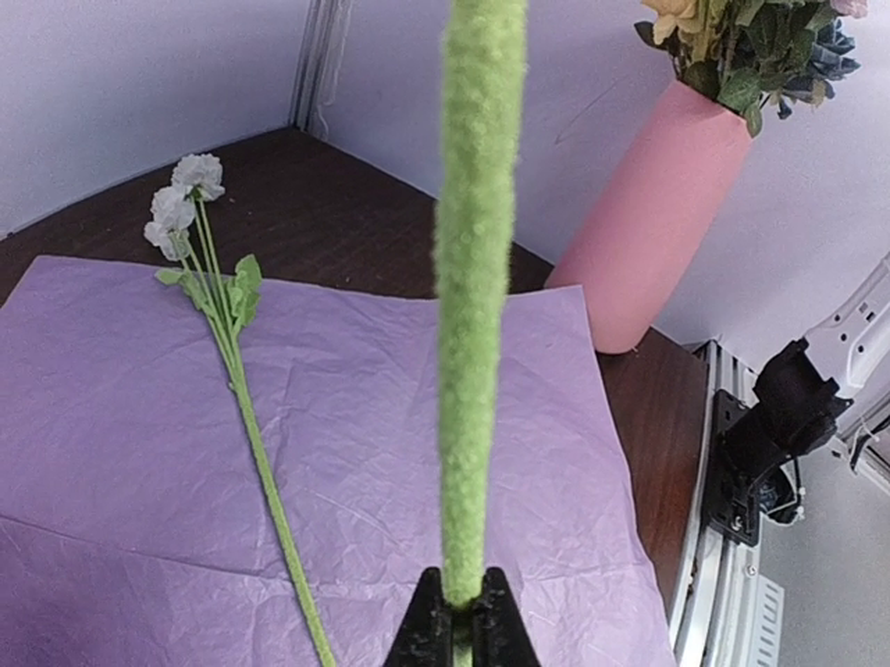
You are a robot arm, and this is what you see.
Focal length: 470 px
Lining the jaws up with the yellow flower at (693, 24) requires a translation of 0.17 m to the right and 0.20 m up.
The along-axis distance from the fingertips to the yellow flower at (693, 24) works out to 0.27 m.
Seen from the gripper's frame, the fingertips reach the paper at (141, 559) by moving 0.18 m to the left, 0.11 m down and 0.07 m forward.
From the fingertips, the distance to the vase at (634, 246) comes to 0.37 m.
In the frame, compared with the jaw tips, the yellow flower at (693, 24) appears higher.
